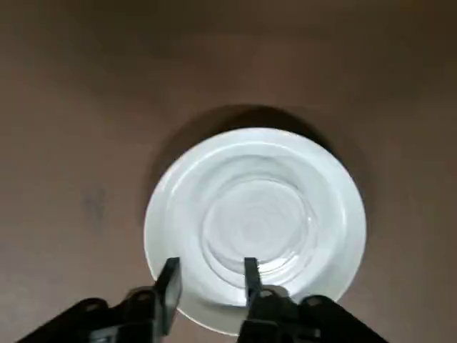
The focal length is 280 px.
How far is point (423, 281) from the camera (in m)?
0.26
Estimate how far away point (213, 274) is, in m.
0.25
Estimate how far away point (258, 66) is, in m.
0.22
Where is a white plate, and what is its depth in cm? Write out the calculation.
Position in the image: (264, 194)
Endpoints: (148, 261), (356, 189)
Span in the image = sqrt((356 - 148)**2 + (261 - 189)**2) = 220 px
True span ~ 18.3 cm
Distance from the camera = focal length * true span / span in the image = 280 * 18.3 / 220 = 23.3 cm
